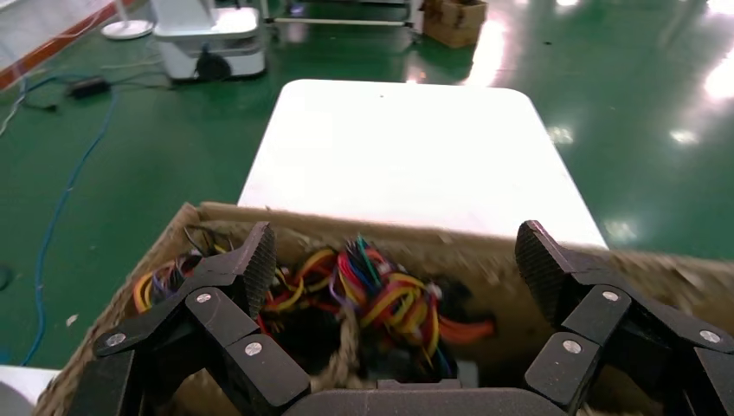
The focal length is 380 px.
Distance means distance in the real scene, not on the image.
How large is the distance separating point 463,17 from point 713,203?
5.506 ft

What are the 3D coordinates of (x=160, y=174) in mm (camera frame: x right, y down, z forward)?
(-971, -174, 1746)

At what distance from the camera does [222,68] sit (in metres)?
2.290

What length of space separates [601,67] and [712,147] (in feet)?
2.774

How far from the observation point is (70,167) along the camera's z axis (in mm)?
1768

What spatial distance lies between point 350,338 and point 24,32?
3.509m

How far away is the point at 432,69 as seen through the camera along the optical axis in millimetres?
2338

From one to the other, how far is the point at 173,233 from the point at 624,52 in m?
3.119

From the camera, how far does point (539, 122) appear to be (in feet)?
2.553

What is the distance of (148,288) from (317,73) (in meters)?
2.414

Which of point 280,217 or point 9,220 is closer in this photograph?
point 280,217

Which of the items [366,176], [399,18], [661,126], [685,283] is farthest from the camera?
[399,18]

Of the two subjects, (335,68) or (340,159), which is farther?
(335,68)

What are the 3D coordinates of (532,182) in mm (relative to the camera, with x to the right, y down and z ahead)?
(281, -51, 647)

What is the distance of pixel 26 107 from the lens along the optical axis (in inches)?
83.51

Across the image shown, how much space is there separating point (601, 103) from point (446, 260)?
2298mm

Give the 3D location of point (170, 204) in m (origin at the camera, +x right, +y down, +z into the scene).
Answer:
(-0.853, -0.030, 1.609)

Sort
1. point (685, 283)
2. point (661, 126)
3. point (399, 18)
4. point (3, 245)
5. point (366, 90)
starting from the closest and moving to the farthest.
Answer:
point (685, 283), point (366, 90), point (3, 245), point (661, 126), point (399, 18)

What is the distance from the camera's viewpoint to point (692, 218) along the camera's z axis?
147.1 cm

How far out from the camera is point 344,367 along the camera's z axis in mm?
177

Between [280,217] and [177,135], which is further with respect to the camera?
[177,135]

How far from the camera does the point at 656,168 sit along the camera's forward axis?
168.4cm

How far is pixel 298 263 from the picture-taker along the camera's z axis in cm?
22.8
